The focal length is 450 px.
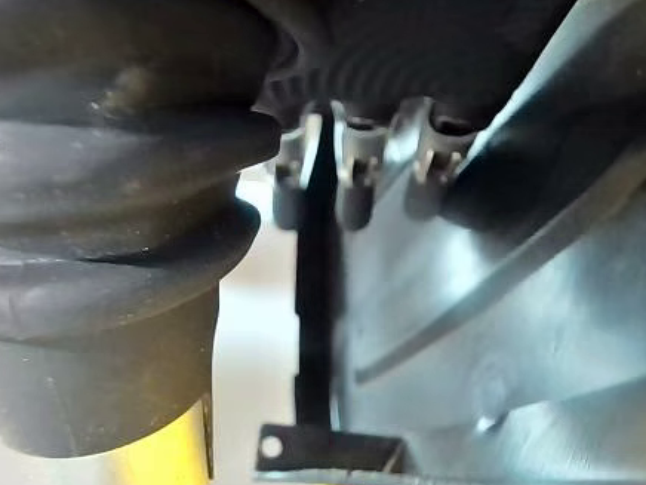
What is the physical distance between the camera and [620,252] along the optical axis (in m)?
0.09

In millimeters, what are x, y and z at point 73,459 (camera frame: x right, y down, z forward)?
(-46, 40, 77)

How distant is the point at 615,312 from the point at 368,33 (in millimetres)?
66

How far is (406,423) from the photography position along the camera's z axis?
14.4cm

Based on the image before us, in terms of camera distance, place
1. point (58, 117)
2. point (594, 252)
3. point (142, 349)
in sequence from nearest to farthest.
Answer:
point (58, 117) < point (142, 349) < point (594, 252)

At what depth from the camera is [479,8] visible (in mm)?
71

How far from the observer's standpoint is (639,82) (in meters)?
0.09

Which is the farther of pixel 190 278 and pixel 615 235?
pixel 615 235

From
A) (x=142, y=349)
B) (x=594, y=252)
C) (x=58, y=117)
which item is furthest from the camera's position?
(x=594, y=252)

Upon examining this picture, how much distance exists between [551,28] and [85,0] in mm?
71

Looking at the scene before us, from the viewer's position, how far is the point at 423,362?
0.14 metres

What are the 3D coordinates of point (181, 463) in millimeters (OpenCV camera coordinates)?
(-29, 45, 87)

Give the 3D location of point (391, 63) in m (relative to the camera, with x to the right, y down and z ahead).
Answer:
(0.012, -0.031, 0.081)

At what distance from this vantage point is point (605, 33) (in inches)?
3.73

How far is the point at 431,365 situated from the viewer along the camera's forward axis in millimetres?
137

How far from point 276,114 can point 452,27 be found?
0.133 feet

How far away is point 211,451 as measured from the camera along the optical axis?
102 millimetres

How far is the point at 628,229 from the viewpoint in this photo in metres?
0.09

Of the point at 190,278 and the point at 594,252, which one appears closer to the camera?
the point at 190,278

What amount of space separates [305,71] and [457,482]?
0.306 feet

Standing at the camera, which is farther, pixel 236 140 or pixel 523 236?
pixel 523 236

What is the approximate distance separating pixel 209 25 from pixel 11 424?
0.07 m

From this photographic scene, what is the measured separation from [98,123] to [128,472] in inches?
2.66
